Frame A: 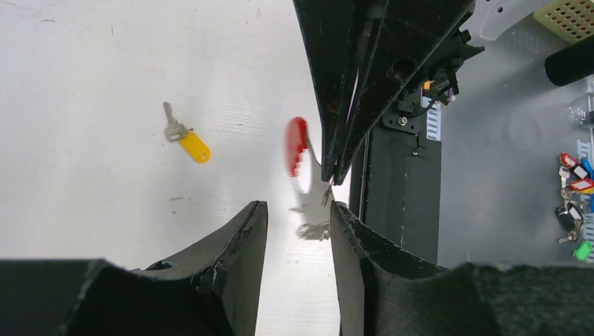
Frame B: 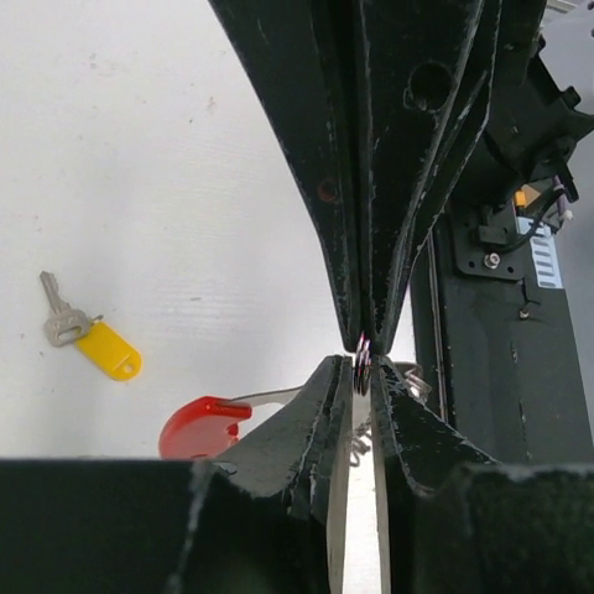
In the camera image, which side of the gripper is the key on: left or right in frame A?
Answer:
left
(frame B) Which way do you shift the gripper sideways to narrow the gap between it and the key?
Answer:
left
